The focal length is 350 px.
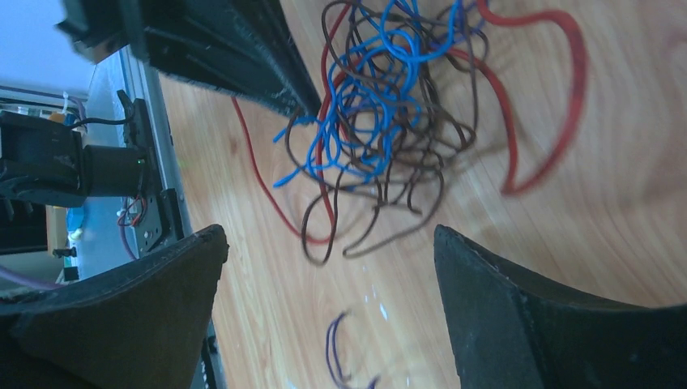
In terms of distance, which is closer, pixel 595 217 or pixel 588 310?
pixel 588 310

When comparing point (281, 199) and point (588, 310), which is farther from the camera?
point (281, 199)

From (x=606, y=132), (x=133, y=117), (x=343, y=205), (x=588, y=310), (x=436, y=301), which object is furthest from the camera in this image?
(x=133, y=117)

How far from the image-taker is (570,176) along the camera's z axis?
0.137 m

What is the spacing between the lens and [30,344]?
0.057 meters

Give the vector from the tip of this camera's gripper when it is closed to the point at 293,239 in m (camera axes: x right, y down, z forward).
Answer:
(-0.028, 0.016, 0.106)

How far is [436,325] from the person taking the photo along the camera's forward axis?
17.7 cm

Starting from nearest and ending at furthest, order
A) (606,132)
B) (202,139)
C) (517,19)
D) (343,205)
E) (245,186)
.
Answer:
1. (606,132)
2. (517,19)
3. (343,205)
4. (245,186)
5. (202,139)

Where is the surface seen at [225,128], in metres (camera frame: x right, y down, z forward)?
(-0.106, -0.060, 0.323)

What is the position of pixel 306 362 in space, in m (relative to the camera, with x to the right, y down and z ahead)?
(-0.024, 0.121, 0.246)

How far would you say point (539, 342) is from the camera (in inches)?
2.65

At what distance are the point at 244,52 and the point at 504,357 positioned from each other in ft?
0.482

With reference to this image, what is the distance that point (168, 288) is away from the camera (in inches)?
3.98

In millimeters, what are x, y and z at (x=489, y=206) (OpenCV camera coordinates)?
(69, 6, 159)

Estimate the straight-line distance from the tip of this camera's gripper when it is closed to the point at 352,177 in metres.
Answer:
0.074

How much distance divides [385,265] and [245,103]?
0.190 m

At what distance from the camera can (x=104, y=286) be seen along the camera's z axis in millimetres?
82

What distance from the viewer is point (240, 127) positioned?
305mm

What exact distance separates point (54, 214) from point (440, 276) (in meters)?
4.057

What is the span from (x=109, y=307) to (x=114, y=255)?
0.582 metres

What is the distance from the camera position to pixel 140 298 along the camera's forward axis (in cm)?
8.7

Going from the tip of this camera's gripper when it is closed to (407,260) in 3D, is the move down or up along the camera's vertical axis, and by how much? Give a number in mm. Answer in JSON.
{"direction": "down", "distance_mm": 19}

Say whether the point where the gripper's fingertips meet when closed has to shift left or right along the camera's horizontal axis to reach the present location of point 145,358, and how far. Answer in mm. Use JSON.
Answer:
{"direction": "left", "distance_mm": 44}

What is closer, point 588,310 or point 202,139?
point 588,310

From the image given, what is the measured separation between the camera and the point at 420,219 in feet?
0.602

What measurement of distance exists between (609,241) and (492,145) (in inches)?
2.31

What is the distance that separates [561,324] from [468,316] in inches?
1.85
